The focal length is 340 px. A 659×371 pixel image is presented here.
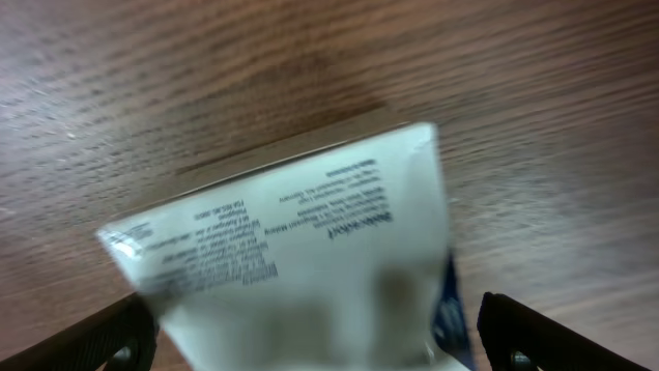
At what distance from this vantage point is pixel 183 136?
0.110 metres

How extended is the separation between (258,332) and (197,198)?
3.8 centimetres

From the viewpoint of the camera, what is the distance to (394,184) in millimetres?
77

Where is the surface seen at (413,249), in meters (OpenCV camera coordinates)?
(0.021, 0.016, 0.082)

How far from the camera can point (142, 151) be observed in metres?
0.111

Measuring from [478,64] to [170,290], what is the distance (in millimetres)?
111

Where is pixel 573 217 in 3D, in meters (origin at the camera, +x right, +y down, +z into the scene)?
(0.093, 0.012, 0.127)

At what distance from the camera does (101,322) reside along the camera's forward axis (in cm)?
7.1

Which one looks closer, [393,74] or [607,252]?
[393,74]

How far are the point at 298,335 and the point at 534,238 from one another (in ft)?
0.323

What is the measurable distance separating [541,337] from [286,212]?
6.1 centimetres

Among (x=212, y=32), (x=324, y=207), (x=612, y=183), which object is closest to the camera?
(x=324, y=207)

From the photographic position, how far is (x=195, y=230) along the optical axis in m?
0.077

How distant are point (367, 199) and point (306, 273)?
23mm

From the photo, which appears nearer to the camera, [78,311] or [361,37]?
[361,37]

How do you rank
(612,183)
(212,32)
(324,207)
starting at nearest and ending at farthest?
(324,207) < (212,32) < (612,183)

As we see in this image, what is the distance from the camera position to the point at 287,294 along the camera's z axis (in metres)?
0.083

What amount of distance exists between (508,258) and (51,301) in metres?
0.179

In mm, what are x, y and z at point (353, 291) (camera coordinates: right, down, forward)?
(6, 27, 84)

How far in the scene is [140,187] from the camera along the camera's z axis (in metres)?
0.115

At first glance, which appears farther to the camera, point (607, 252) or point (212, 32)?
point (607, 252)

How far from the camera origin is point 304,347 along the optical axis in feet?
0.291

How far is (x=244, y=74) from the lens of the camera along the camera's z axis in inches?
4.12
